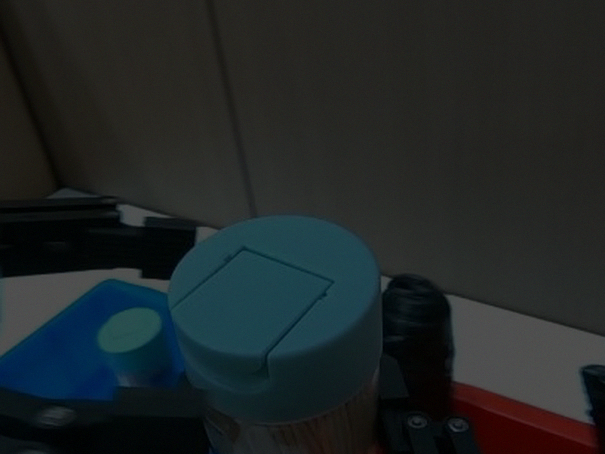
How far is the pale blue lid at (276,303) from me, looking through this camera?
114 mm.

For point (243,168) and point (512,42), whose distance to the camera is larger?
Point (243,168).

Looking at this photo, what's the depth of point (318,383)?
111 mm.

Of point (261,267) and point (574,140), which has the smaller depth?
Point (261,267).

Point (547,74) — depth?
405 mm.

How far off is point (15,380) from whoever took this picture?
450 mm.

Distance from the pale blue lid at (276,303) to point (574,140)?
370 mm.

